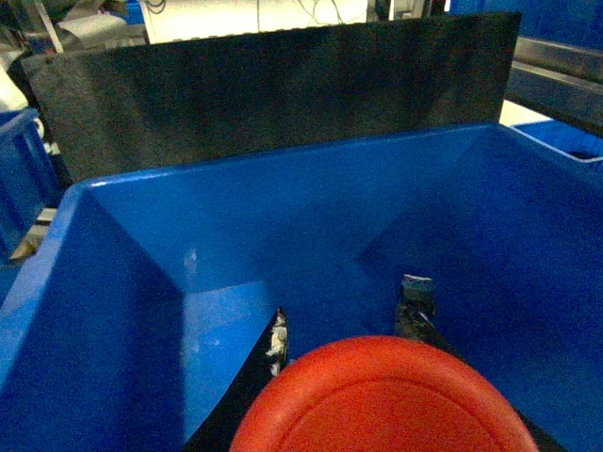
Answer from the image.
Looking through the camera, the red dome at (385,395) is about 0.066 m away.
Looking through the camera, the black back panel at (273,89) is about 0.373 m away.
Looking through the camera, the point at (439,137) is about 0.431 m away.
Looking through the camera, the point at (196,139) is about 0.379 m away.
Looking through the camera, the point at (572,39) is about 0.651 m away.
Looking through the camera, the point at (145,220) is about 0.392 m away.
